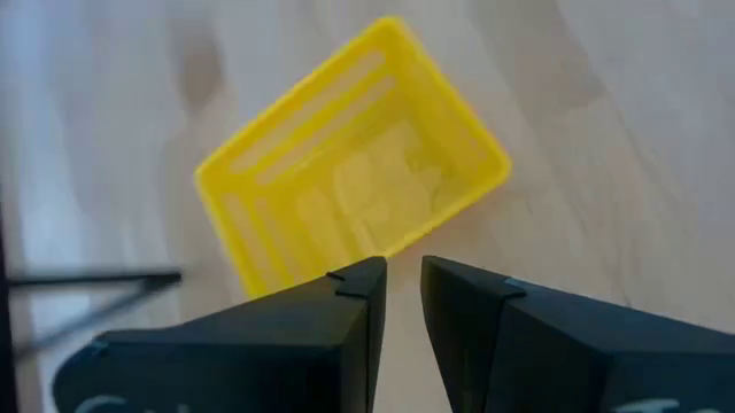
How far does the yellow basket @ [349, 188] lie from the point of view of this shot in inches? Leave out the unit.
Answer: 10.8
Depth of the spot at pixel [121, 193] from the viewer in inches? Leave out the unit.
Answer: 13.8
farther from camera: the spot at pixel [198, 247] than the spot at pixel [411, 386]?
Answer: yes
